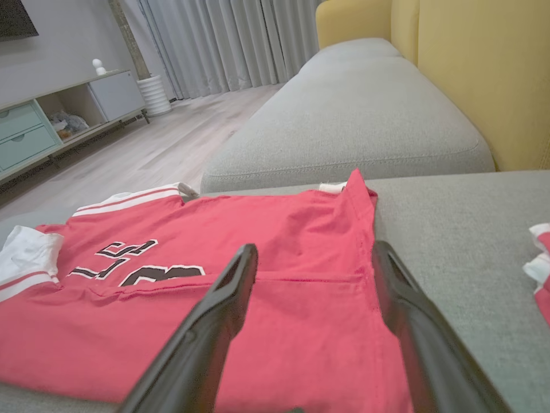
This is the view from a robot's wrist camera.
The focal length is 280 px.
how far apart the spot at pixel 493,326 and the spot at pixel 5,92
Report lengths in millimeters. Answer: 3014 mm
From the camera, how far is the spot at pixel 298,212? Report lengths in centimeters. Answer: 26.5 cm
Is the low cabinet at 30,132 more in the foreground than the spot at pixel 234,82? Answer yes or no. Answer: yes
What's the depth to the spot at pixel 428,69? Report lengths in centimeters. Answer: 99.2 cm
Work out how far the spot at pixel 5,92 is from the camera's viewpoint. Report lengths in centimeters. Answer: 219.7 cm
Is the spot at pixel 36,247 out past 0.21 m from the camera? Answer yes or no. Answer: yes
